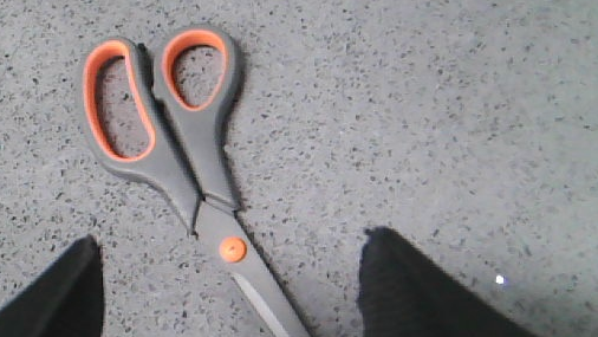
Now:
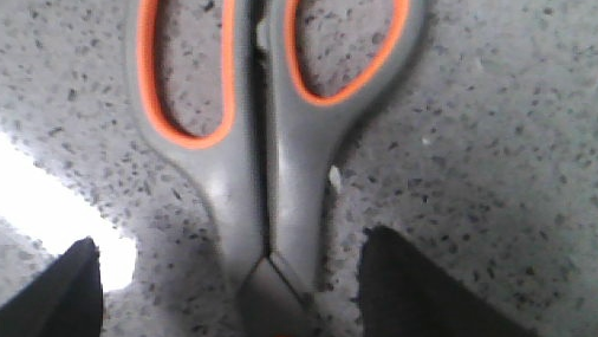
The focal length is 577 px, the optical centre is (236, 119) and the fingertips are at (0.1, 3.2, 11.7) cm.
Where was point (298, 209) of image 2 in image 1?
[210, 168]
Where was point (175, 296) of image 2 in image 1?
[161, 253]
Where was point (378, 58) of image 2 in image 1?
[220, 77]
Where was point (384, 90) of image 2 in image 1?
[230, 91]
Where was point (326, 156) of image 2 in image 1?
[214, 135]
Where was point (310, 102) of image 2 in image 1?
[193, 111]
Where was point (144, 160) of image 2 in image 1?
[116, 188]
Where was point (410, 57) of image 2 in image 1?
[240, 73]
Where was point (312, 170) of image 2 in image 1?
[209, 144]
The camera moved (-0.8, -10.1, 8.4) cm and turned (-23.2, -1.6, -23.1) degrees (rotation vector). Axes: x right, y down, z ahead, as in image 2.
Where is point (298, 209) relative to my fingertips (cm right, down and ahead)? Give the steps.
In image 1: (210, 168)
Lens distortion: small
Without the rotation = (210, 168) rotated by (23.2, 1.6, 23.1) degrees = (256, -78)
Parallax in y = -78 - 209 = -287 px
Pixels from centre = -78 - 119 = -197 px
Depth = (focal length * move down - pixels from centre * move ahead) / parallax = (577 * (-10.1) - (-197) * 8.4) / (-287) = (-5827.7 - (-1654.8)) / (-287) = -4172.9 / (-287) = 14.5 cm
Right of the camera = (x - centre x) * depth / focal length = (298 - 236) * 14.5 / 577 = 1.6 cm
Down from the camera = (y - centre y) * depth / focal length = (209 - 119) * 14.5 / 577 = 2.3 cm
Offset = (right, down, depth) - fingertips = (1.6, 2.3, 14.5) - (0.1, 3.2, 11.7) = (1.5, -0.9, 2.8) cm
Between the fingers? no
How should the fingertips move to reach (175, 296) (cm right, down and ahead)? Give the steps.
In image 1: (161, 253)
Lens distortion: small
Without the rotation = (161, 253) rotated by (23.2, 1.6, 23.1) degrees = (178, -15)
Parallax in y = -15 - 296 = -311 px
Pixels from centre = -15 - 119 = -134 px
Depth = (focal length * move down - pixels from centre * move ahead) / parallax = (577 * (-10.1) - (-134) * 8.4) / (-311) = (-5827.7 - (-1125.6)) / (-311) = -4702.1 / (-311) = 15.1 cm
Right of the camera = (x - centre x) * depth / focal length = (175 - 236) * 15.1 / 577 = -1.6 cm
Down from the camera = (y - centre y) * depth / focal length = (296 - 119) * 15.1 / 577 = 4.6 cm
Offset = (right, down, depth) - fingertips = (-1.6, 4.6, 15.1) - (0.1, 3.2, 11.7) = (-1.7, 1.4, 3.4) cm
Between the fingers? no
